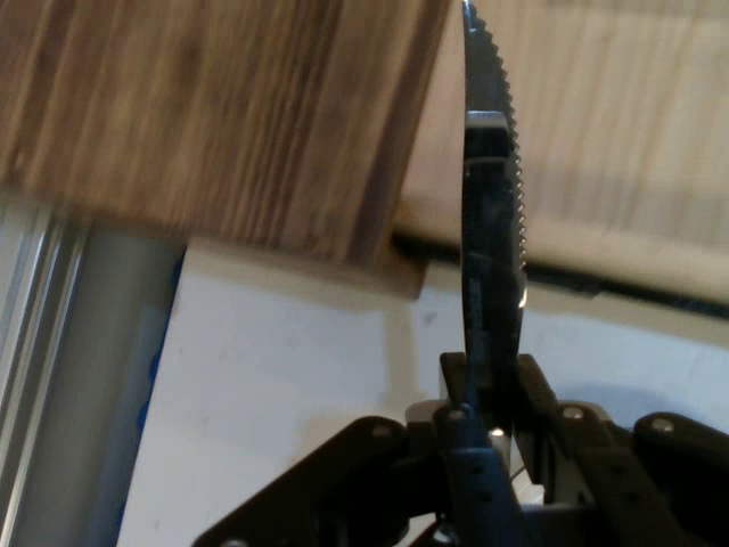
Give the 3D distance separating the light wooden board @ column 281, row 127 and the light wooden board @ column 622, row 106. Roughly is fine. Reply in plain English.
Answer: Looks like 0.21 metres.
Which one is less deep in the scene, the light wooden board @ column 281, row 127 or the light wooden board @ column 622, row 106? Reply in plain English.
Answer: The light wooden board @ column 281, row 127.
